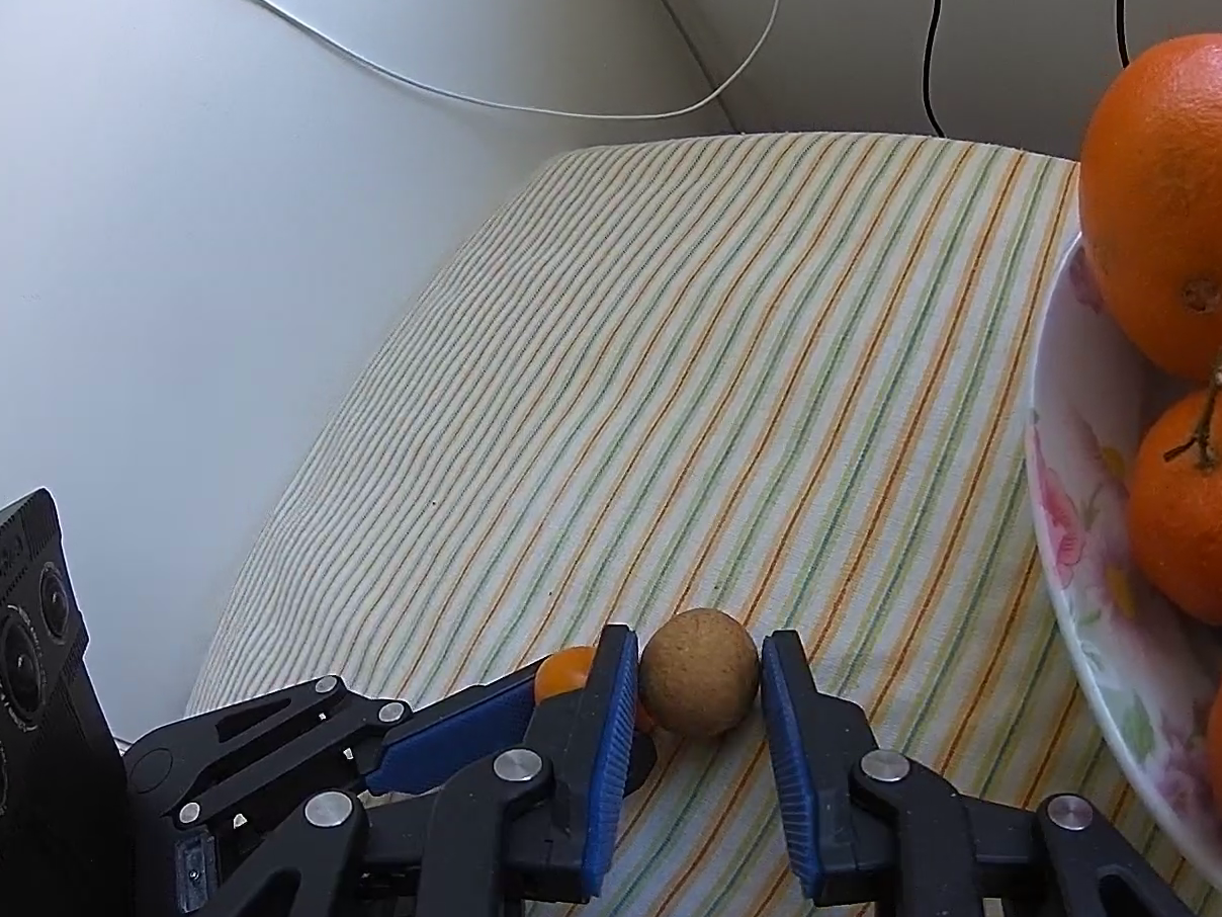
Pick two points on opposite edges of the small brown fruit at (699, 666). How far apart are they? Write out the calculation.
Real size ≈ 2.6 cm
Opposite edges: (699, 608), (699, 736)
Size in pixels = 736 − 608 = 128 px
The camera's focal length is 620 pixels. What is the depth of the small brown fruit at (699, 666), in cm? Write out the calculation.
Depth = focal length × real size ÷ size in pixels = 620 × 2.6 ÷ 128 = 12.6 cm
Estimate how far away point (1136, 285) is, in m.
0.08
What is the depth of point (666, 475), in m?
0.17
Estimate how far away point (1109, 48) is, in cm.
19.6
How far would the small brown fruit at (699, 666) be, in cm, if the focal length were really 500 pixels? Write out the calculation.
Depth = focal length × real size ÷ size in pixels = 500 × 2.6 ÷ 128 = 10.2 cm
